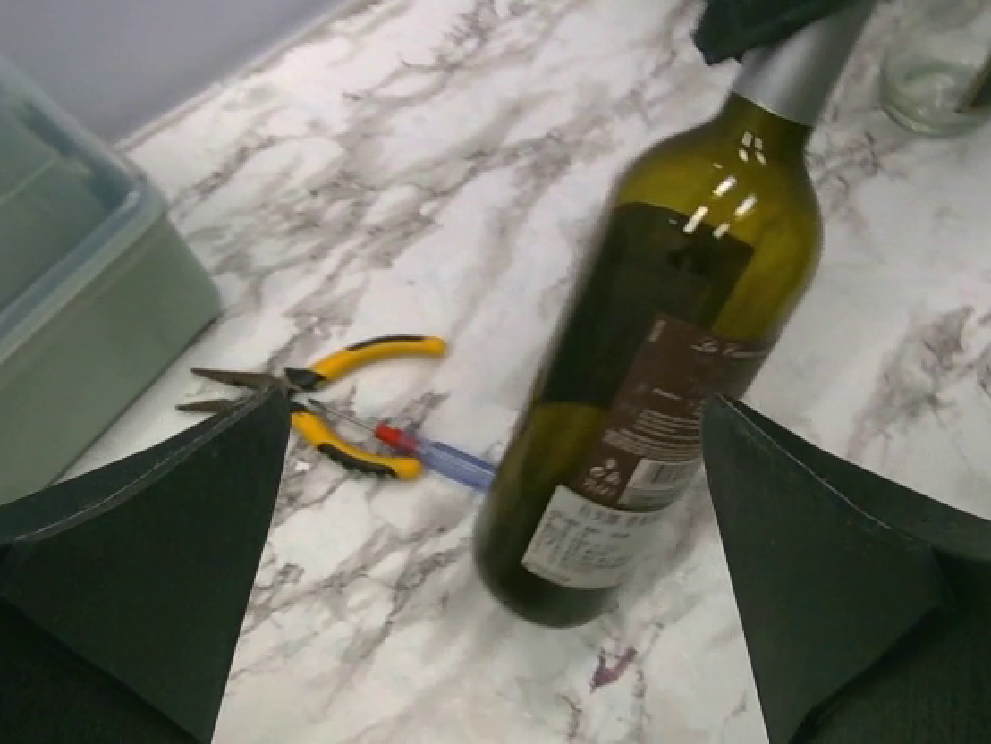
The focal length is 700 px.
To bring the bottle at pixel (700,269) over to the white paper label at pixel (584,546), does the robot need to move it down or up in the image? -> down
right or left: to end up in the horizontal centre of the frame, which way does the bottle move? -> left
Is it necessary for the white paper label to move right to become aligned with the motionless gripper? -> No
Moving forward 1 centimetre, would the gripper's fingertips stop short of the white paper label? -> Yes
